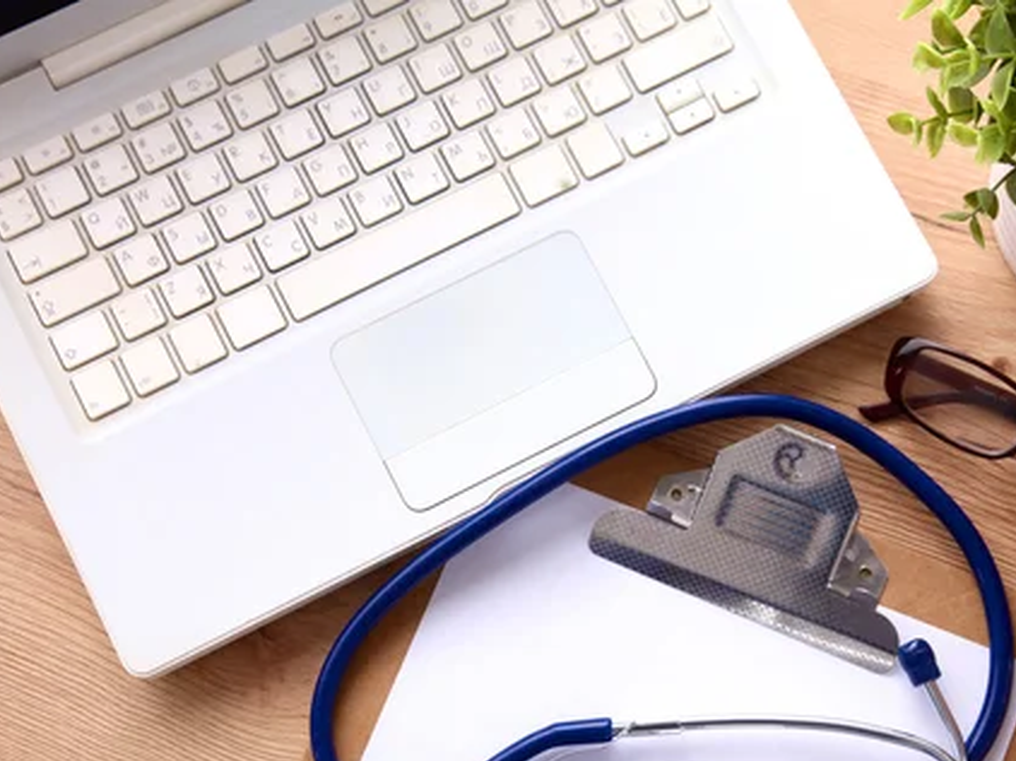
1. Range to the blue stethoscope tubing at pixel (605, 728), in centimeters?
79.4 centimeters.
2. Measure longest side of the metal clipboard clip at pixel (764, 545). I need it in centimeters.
12.0 centimeters.
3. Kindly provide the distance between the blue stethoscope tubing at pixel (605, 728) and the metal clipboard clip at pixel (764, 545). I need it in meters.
0.096 meters.
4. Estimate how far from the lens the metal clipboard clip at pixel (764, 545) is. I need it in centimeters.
81.8 centimeters.
